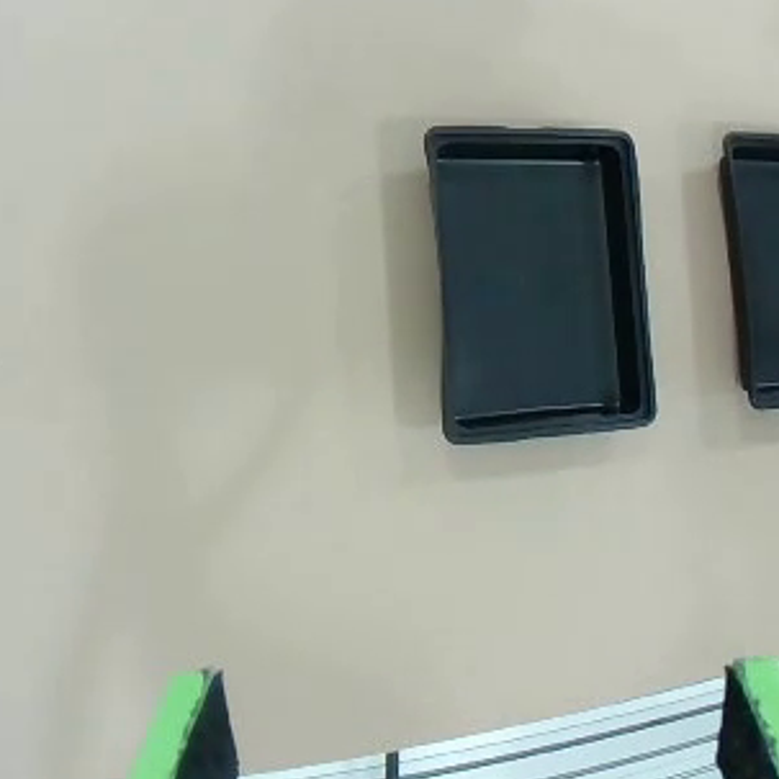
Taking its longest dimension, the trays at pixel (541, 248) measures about 19.0 cm.
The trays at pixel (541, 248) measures 13.0 cm across.
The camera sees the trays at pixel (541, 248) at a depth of 58.9 cm.
